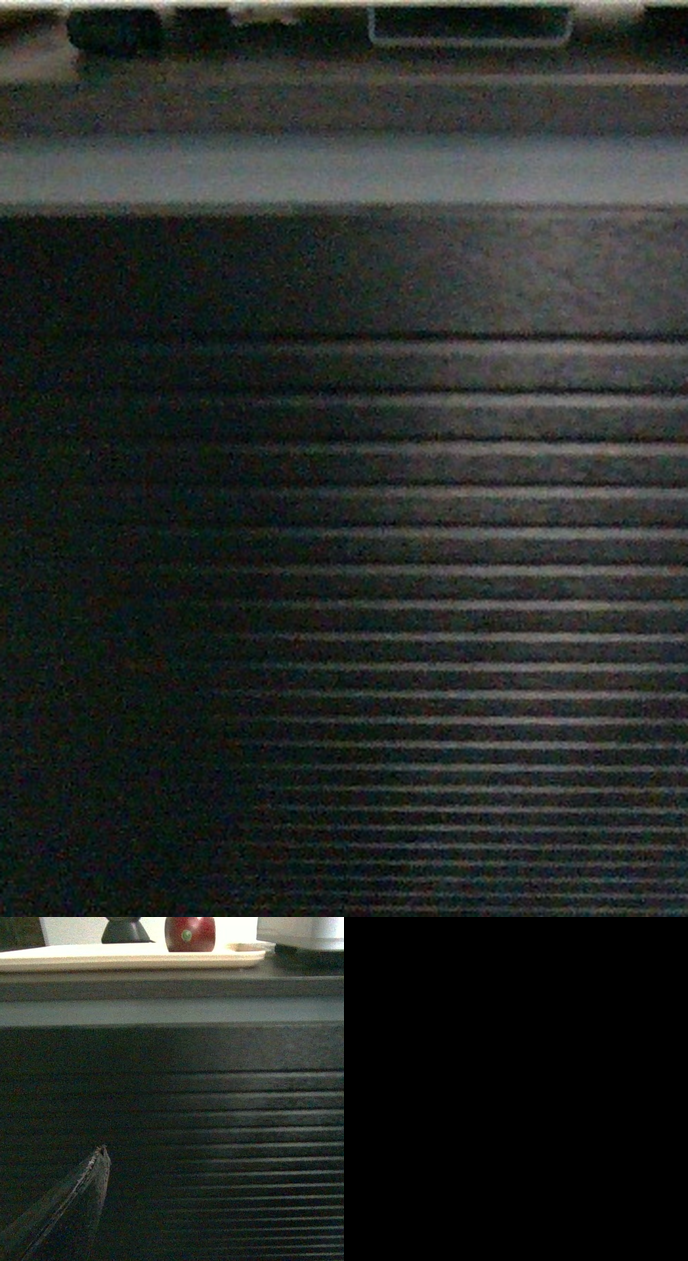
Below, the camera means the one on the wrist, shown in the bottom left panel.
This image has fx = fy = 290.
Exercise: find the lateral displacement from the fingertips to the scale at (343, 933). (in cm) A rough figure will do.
right: 12 centimeters
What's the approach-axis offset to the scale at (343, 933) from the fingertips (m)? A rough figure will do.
0.21 meters
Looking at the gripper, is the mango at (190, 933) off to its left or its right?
left
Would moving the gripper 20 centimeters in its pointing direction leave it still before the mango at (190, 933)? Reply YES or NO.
YES
